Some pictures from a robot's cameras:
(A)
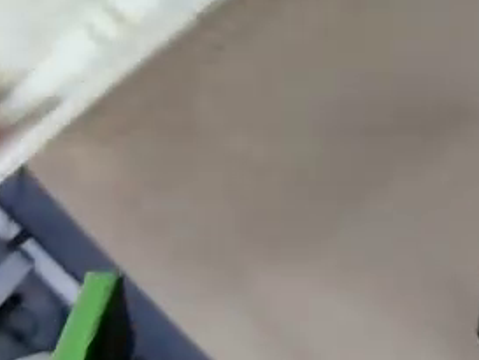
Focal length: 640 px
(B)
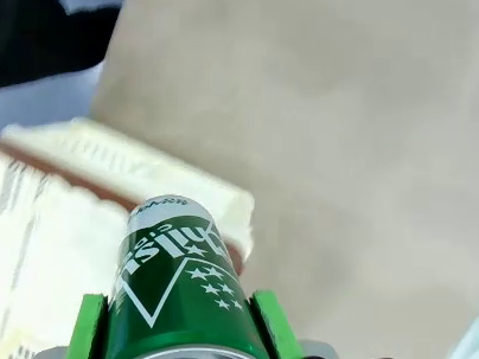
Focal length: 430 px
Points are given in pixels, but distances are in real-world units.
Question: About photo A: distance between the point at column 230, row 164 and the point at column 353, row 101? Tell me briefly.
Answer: 83mm or so.

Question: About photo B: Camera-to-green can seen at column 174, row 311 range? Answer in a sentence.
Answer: The depth is 110mm.

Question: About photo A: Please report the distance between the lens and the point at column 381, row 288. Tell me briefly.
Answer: About 395mm.

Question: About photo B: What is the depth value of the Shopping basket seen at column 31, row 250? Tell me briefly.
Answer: Somewhere near 532mm.

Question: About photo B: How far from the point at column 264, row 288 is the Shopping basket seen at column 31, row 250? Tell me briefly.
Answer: ~319mm

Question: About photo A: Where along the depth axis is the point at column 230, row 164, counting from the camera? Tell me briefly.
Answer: Depth: 380mm.

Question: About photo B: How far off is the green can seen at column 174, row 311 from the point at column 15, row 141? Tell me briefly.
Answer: About 297mm apart.

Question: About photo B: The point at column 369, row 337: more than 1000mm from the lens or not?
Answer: no

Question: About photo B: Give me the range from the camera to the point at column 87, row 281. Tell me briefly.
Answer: Depth: 566mm.

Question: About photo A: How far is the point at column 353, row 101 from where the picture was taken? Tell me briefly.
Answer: Maybe 350mm.

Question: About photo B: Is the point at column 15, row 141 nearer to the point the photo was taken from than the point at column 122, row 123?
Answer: yes

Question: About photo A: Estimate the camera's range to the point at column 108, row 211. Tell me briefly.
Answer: About 409mm from the camera.

